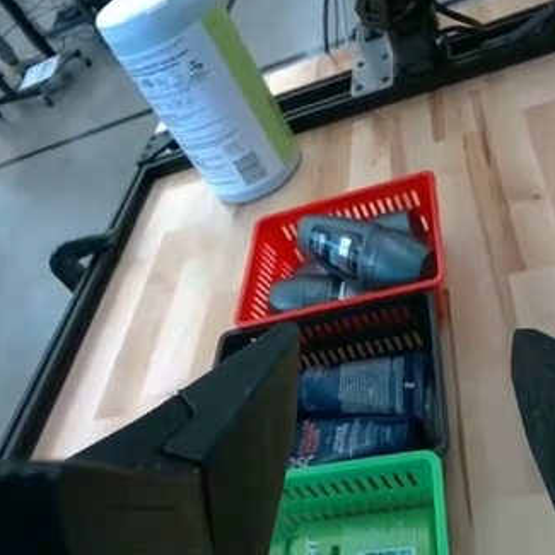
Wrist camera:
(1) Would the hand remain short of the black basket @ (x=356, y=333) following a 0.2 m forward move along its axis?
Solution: yep
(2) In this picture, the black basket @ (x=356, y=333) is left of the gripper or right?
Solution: left
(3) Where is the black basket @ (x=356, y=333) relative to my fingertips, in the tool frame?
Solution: left 0.011 m / down 0.127 m / forward 0.244 m
